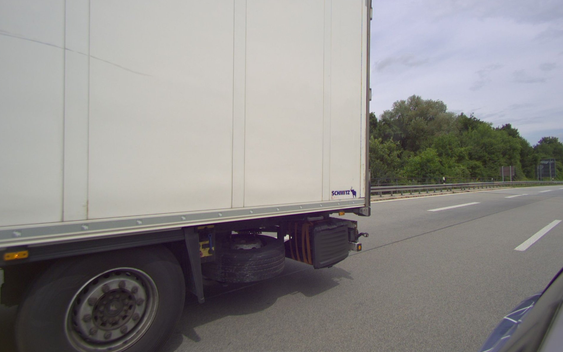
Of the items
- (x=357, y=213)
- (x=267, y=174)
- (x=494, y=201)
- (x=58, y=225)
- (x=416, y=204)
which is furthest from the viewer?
(x=494, y=201)

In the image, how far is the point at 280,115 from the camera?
2.98m

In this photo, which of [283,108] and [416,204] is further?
[416,204]

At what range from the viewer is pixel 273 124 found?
9.57 ft

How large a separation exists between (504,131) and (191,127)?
63.1 meters

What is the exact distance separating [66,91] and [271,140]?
5.36 feet

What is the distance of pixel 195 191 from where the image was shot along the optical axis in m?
2.38

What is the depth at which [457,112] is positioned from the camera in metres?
54.2

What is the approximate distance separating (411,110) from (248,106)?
220 ft

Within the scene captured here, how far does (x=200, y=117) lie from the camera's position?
240 cm

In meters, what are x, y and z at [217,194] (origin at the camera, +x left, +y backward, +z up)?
(0.54, -2.49, -0.15)

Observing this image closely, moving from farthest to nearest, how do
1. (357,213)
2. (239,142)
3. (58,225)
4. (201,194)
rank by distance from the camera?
(357,213)
(239,142)
(201,194)
(58,225)

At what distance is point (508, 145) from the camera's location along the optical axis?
162ft

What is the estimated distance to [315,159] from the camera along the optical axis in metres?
3.27

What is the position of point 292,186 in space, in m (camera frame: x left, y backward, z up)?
(-0.11, -3.09, -0.11)

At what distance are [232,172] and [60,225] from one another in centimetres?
128

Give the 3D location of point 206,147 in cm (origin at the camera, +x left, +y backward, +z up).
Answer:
(62, -241, 22)

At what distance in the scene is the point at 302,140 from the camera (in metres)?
3.17

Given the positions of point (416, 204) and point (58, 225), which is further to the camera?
point (416, 204)

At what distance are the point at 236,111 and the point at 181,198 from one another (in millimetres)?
898

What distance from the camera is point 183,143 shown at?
7.53ft

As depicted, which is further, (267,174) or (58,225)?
(267,174)

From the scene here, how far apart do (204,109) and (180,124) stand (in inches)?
9.8
